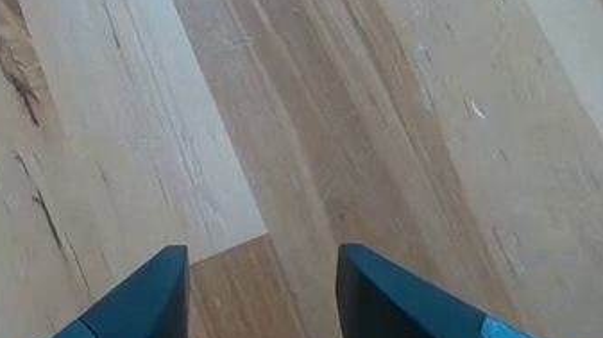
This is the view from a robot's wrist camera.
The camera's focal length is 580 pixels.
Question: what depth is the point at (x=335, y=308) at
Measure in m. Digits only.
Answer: 0.155

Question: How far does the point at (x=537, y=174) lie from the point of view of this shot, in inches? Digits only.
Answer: 6.3

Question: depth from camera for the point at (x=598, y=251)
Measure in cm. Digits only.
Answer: 15.7

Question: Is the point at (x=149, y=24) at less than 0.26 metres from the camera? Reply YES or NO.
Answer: YES

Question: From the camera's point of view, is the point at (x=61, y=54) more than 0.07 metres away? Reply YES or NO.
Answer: YES

